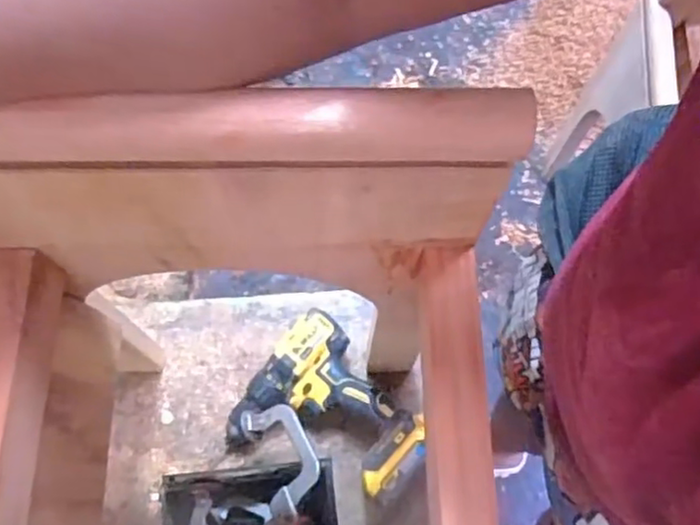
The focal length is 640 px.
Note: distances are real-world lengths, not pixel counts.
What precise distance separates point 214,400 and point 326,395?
149 millimetres

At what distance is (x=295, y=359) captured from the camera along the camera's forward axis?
77.3cm

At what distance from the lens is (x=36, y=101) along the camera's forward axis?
288mm

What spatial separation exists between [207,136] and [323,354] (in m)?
0.51

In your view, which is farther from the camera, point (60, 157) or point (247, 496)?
point (247, 496)

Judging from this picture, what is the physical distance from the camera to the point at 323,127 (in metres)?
0.30

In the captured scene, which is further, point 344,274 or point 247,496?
point 247,496

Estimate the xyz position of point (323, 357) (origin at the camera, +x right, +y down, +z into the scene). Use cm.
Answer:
(-3.2, 11.5, 77.8)

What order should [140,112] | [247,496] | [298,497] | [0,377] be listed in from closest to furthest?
[140,112], [0,377], [298,497], [247,496]

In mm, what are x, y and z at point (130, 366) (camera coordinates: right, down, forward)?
(-280, 132, 816)

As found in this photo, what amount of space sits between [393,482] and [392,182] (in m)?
0.47

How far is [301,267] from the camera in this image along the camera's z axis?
1.506ft

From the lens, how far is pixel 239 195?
354mm

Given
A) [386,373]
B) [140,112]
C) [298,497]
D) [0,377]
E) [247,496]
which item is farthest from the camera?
[386,373]

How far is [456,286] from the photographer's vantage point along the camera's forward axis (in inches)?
16.17

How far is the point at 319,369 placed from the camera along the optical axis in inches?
30.57

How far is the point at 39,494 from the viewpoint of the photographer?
46.8 cm

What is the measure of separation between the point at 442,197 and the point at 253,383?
1.606 ft

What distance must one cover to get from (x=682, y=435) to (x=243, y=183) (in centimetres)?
23.7

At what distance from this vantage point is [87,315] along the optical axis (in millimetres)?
538

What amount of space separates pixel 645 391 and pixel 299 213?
0.20m

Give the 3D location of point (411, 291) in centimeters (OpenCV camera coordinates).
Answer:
(4.9, 2.3, 50.8)

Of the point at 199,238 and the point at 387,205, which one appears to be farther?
the point at 199,238
